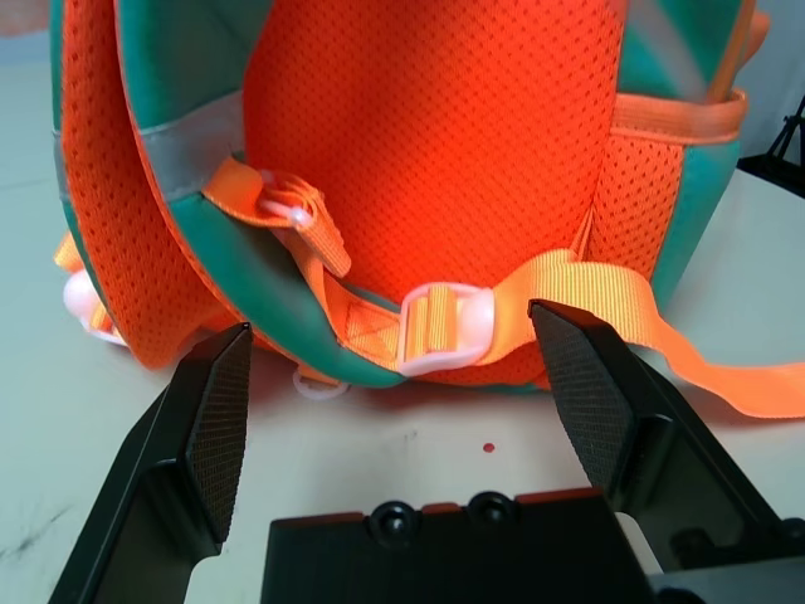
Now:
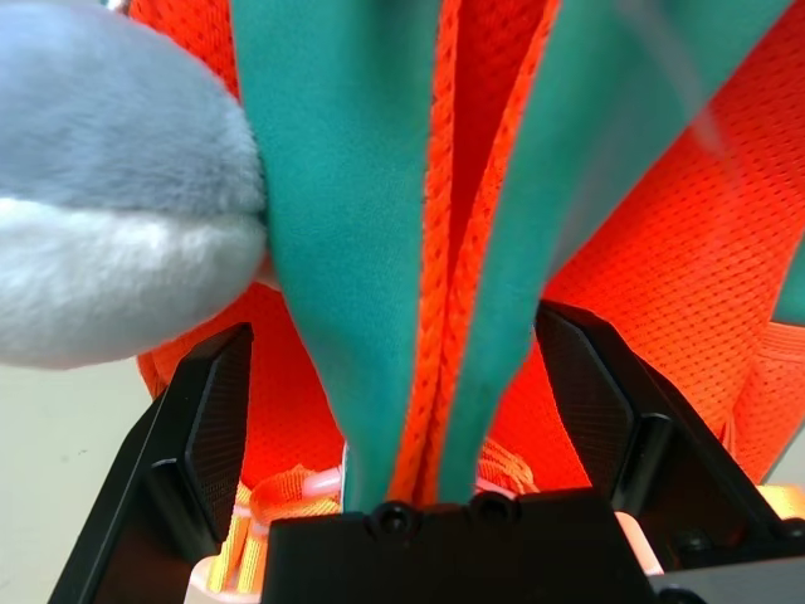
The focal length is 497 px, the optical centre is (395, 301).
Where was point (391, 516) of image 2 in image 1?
on the gripper
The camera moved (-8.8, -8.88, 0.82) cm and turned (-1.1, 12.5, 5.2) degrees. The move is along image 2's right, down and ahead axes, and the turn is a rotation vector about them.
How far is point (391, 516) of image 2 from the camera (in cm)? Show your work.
Same point in image 1: it moves with the camera, so can't triangulate
Depth ≈ 7.0 cm
